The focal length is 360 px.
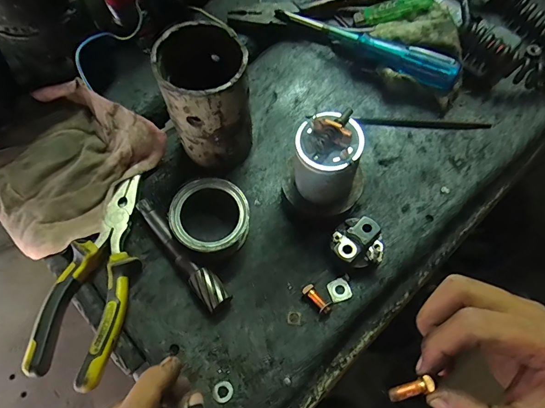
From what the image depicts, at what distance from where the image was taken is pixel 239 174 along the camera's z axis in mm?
352

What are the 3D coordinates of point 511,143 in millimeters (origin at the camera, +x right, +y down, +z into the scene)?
(229, -57, 347)

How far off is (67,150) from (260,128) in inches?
7.02

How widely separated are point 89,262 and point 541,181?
5.663ft

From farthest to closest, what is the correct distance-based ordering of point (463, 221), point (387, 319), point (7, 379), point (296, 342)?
point (7, 379) → point (463, 221) → point (387, 319) → point (296, 342)

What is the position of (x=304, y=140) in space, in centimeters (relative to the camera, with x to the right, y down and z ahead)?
(2.3, -4.6, 26.9)

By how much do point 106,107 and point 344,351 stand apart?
0.295 metres

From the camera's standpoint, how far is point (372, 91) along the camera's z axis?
39.1cm

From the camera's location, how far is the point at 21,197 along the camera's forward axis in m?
0.324

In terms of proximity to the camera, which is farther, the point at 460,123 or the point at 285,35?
the point at 285,35

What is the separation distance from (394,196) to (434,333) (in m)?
0.154

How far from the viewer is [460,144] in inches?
14.01

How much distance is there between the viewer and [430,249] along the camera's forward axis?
1.064 feet

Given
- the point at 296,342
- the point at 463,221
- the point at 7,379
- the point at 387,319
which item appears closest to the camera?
the point at 296,342

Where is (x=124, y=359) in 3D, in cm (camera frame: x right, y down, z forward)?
(-11.4, 12.1, 27.3)

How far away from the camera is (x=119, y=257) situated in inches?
11.55

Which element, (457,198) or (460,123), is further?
(460,123)

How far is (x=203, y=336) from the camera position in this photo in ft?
0.938

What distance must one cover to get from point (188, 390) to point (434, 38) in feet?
1.246

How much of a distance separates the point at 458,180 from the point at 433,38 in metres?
0.143

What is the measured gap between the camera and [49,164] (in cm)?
32.7

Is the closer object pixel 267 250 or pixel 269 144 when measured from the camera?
pixel 267 250

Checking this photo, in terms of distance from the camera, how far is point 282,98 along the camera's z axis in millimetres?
388
